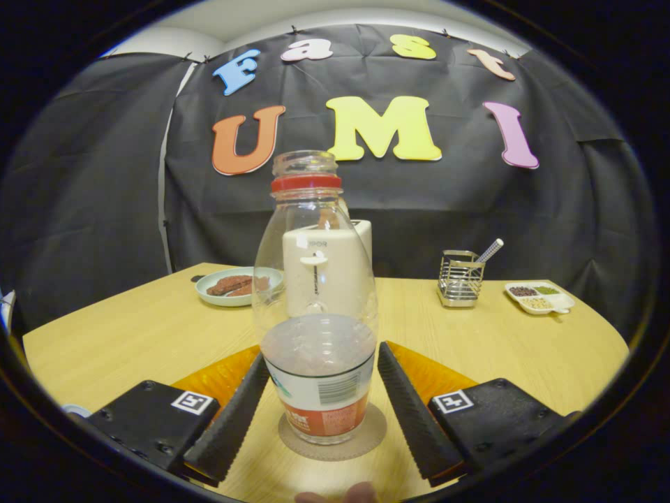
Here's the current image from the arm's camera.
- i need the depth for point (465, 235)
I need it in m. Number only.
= 0.561
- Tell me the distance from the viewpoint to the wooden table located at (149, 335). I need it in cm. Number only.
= 25.4
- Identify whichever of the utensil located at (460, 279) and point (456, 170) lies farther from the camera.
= point (456, 170)
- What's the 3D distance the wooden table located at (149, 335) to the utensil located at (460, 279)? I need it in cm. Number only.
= 56.0
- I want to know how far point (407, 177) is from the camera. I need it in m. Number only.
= 0.575
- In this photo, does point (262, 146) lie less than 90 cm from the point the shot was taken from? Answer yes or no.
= Yes.
